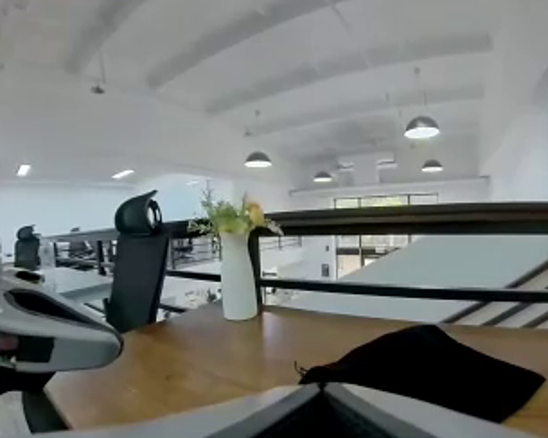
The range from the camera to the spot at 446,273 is 178.4cm.
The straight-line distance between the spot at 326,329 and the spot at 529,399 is 43.8cm.
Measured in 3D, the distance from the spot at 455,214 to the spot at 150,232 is 103.1cm.
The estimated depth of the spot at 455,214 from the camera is 57.3cm.
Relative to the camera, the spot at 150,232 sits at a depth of 103.9cm.
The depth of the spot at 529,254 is 148.0cm.
